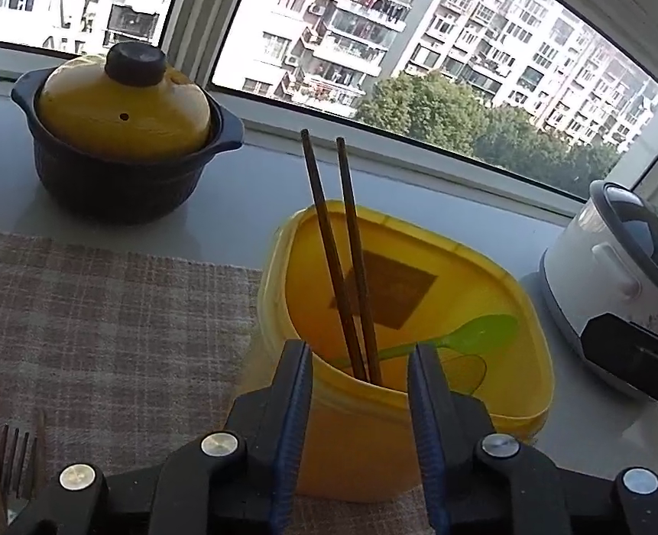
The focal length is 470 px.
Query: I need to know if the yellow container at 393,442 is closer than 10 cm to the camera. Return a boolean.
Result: false
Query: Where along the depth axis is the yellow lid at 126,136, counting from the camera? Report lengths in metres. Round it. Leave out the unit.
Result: 0.29
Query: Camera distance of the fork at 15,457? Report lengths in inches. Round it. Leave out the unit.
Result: 8
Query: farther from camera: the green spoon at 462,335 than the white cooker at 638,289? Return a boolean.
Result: false
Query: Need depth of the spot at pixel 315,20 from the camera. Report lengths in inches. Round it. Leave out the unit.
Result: 19
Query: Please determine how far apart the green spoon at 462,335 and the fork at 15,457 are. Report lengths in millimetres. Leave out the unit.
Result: 265
